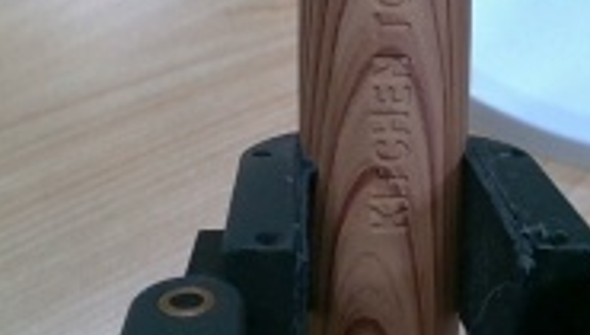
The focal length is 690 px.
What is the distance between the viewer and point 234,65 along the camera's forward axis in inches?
8.80

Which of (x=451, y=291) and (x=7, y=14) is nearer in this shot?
(x=451, y=291)

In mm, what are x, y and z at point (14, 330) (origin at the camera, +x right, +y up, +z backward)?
(-71, -41, -177)

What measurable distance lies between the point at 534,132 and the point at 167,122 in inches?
4.38

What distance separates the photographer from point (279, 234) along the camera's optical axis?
0.229 feet

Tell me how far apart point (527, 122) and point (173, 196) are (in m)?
0.107

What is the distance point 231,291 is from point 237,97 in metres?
0.155

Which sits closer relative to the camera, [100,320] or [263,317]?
[263,317]

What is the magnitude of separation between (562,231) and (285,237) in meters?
0.028

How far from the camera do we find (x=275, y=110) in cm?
21.6

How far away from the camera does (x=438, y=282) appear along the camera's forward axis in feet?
0.282

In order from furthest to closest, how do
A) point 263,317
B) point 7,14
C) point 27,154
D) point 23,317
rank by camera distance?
point 7,14
point 27,154
point 23,317
point 263,317

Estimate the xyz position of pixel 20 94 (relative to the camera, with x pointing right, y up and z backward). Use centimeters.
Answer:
(-8.3, 2.2, -21.2)

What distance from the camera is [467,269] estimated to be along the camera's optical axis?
84mm

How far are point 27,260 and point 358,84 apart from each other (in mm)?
134

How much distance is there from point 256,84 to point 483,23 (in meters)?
0.077

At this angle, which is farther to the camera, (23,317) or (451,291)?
(23,317)

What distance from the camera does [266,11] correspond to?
235mm

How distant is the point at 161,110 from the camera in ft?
0.699

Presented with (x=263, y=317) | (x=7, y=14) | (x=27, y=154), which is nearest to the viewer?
(x=263, y=317)

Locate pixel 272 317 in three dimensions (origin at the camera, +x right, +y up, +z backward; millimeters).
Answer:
(-2, -15, -70)

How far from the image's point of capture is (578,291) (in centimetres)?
6.8

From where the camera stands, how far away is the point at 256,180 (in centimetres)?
8.2
